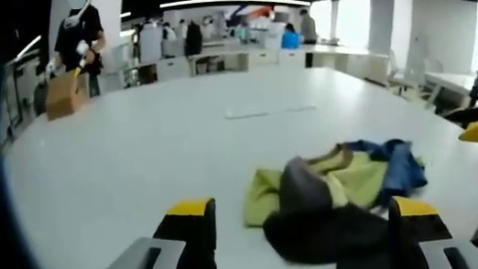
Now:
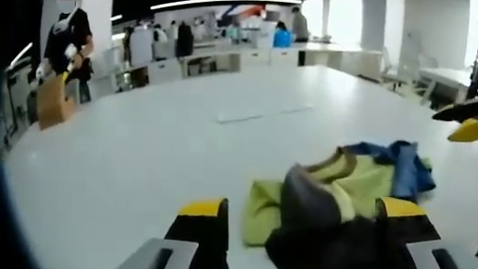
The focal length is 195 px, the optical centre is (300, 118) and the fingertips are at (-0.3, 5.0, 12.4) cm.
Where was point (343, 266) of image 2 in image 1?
[335, 249]
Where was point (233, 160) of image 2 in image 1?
[239, 152]
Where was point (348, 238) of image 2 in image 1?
[340, 223]
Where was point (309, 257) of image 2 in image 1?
[302, 238]
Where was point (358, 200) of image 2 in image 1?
[352, 191]
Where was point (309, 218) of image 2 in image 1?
[305, 203]
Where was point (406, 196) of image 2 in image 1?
[397, 189]
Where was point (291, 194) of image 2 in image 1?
[289, 182]
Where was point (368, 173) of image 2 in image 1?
[362, 167]
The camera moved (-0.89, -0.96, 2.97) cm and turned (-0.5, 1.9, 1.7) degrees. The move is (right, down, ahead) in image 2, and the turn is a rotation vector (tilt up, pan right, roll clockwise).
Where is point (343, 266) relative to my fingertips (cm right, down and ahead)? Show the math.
Match in image 1: (335, 249)
Lens distortion: too large to triangulate
Depth ≈ 16.5 cm
Right of the camera ≈ 4.8 cm
Down from the camera ≈ 16.4 cm
Offset = (right, down, depth) - fingertips = (4.8, 16.4, 16.5) - (-0.3, 5.0, 12.4) = (5.1, 11.4, 4.1) cm
Between the fingers? no
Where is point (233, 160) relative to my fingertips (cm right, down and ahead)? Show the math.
Match in image 1: (239, 152)
Lens distortion: small
Corrected for the turn = (239, 152) rotated by (0.5, -1.9, -1.7) degrees = (233, 153)
Parallax in y = 153 - 160 = -7 px, too small to triangulate
Depth ≈ 35.0 cm
Right of the camera ≈ -12.6 cm
Down from the camera ≈ 8.0 cm
Offset = (right, down, depth) - fingertips = (-12.6, 8.0, 35.0) - (-0.3, 5.0, 12.4) = (-12.3, 3.0, 22.6) cm
Between the fingers? no
